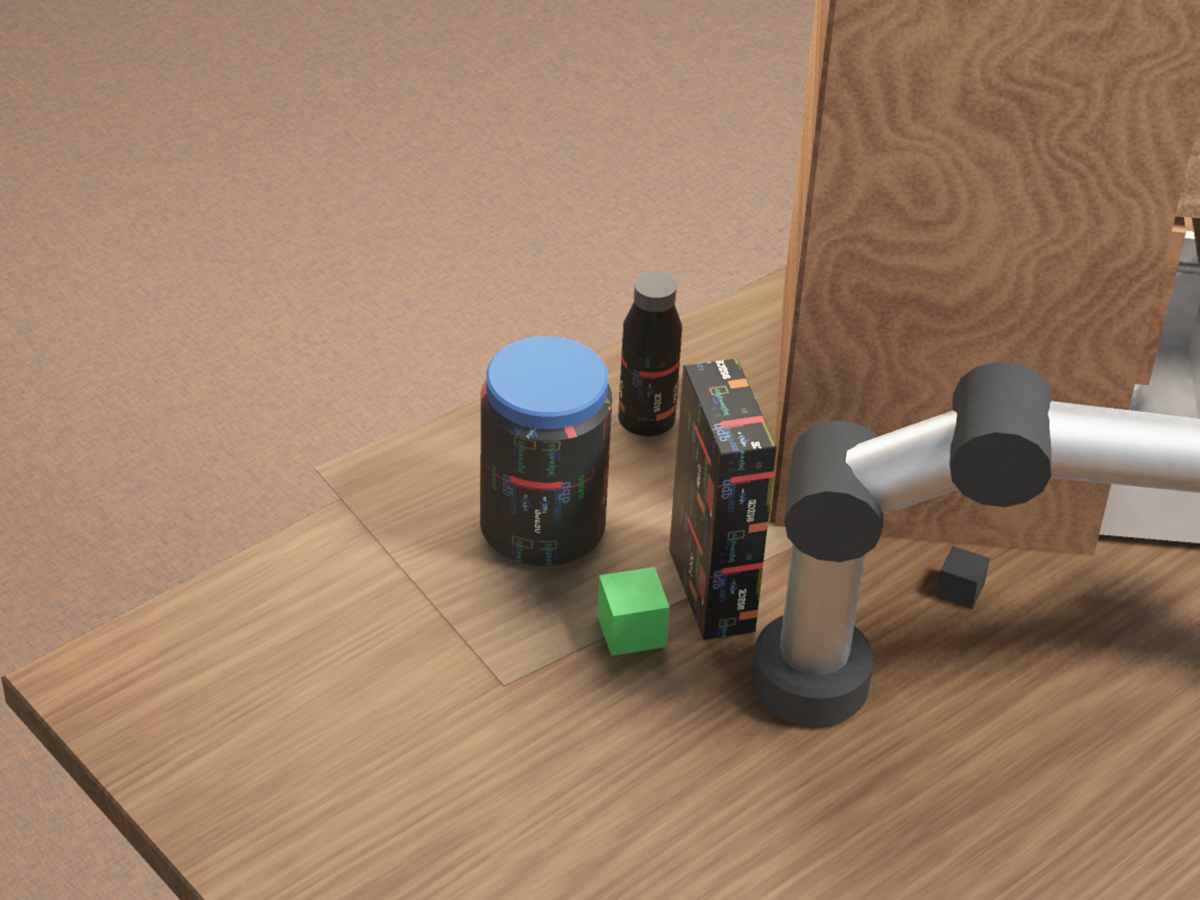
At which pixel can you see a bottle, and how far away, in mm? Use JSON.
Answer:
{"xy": [650, 357], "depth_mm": 1772}

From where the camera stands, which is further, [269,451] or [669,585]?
[269,451]

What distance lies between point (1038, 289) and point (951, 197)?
92 millimetres

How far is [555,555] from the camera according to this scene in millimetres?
1707

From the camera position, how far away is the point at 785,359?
1.728m

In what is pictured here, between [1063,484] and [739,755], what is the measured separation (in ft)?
0.997

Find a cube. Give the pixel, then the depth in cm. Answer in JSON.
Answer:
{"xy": [962, 577], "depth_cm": 169.1}

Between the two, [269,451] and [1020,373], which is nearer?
[1020,373]

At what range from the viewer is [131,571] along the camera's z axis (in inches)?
112.68

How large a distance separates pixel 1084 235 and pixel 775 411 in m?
0.348

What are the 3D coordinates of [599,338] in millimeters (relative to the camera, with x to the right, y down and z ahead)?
(-1, -143, 3199)

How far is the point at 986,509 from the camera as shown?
5.674 feet

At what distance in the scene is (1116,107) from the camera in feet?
4.922

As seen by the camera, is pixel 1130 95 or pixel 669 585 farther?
pixel 669 585

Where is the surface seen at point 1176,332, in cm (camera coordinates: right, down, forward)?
(43.7, -8.9, 189.6)

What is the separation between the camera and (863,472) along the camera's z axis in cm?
149.8

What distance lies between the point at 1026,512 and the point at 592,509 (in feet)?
0.989

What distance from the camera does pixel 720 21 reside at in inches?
147.94

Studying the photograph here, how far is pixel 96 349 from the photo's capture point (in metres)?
3.147
